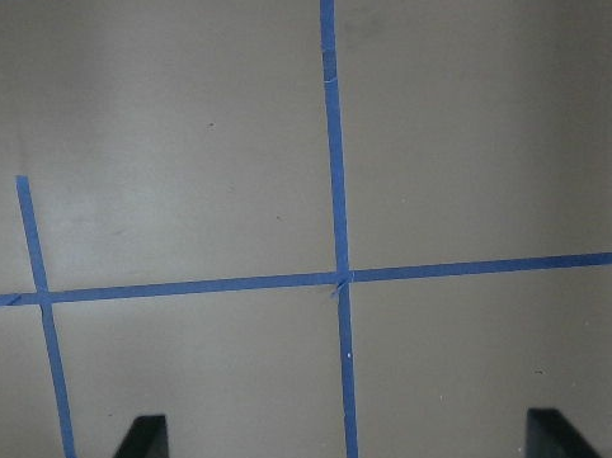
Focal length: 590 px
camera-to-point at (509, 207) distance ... 462 mm.
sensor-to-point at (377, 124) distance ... 447 mm.
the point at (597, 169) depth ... 454 mm.
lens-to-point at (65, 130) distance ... 449 mm.
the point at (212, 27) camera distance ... 430 mm.
